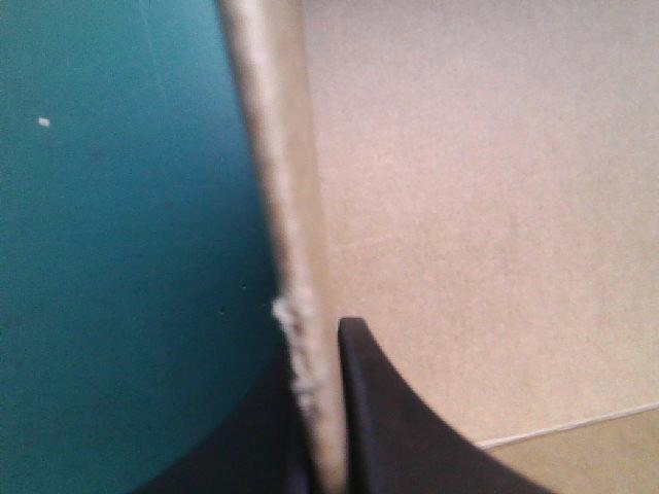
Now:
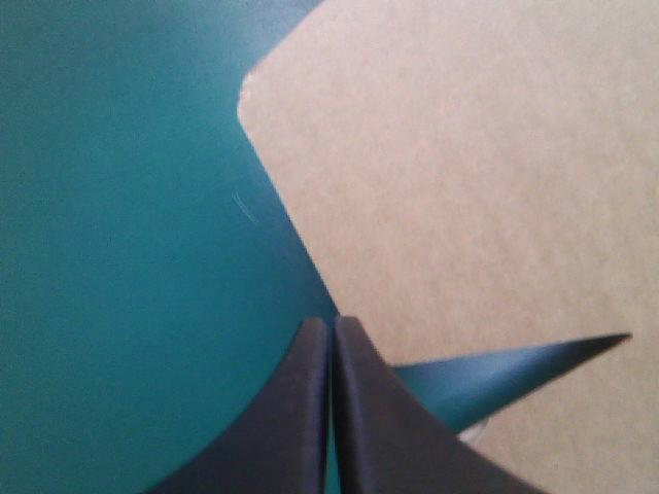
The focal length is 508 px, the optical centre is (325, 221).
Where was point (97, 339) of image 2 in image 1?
out of view
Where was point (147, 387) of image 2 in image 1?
out of view
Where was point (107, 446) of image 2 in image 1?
out of view
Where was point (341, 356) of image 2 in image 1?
on the gripper
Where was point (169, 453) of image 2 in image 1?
out of view
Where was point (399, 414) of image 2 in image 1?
on the gripper
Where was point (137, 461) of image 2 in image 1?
out of view
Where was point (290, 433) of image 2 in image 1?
on the gripper
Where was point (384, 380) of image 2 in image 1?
on the gripper
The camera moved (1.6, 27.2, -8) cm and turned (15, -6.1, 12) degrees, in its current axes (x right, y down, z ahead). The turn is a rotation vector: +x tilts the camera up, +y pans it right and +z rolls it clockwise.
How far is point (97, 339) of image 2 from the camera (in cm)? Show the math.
Same point in image 1: out of view, so can't triangulate
Estimated depth ≈ 23.5 cm
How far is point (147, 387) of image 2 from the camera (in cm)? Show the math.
Same point in image 1: out of view, so can't triangulate
Estimated depth ≈ 23.0 cm
